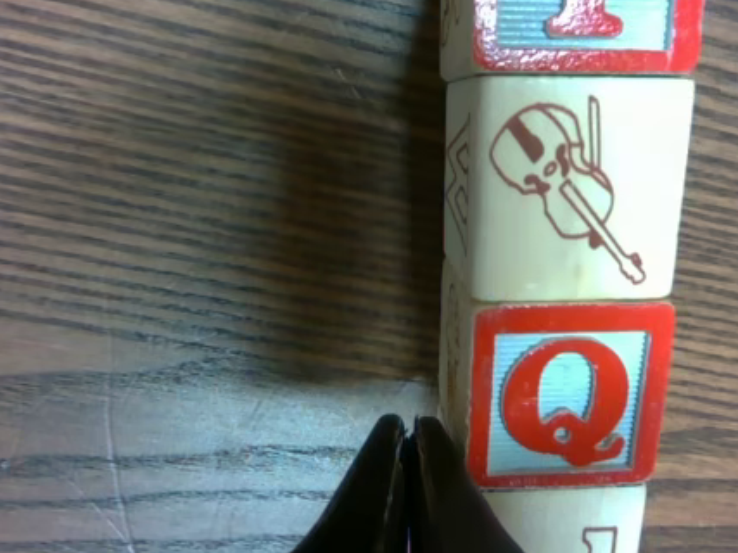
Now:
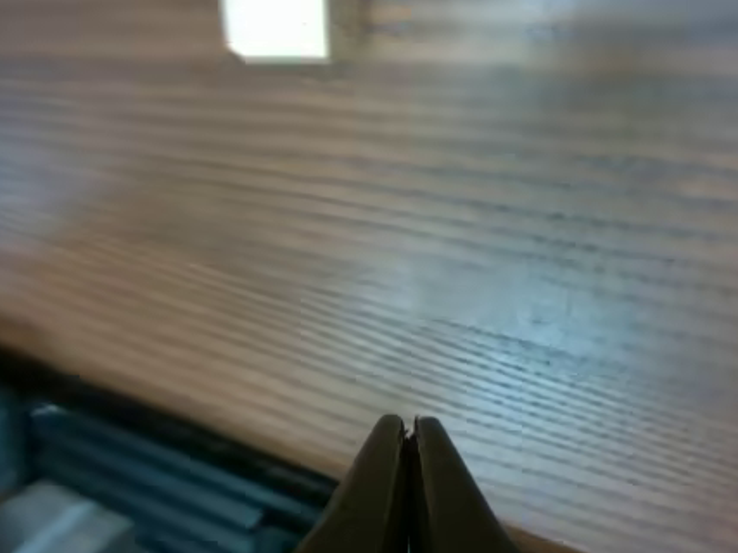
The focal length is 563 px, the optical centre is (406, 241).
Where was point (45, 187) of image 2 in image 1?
out of view
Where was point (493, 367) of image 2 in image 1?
out of view
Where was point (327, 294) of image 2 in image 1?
out of view
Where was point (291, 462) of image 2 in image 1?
out of view
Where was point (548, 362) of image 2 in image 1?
out of view
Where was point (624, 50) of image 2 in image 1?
out of view
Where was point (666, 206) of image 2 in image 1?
out of view
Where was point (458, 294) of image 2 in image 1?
out of view
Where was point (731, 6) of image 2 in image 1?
out of view
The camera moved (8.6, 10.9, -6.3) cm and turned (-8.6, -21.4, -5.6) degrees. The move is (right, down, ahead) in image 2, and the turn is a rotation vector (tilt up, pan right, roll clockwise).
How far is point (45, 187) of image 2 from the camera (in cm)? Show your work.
Match in image 1: out of view, so can't triangulate
Depth by eye: about 23.7 cm
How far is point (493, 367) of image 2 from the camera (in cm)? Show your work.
Match in image 1: out of view, so can't triangulate
Depth by eye: about 20.0 cm
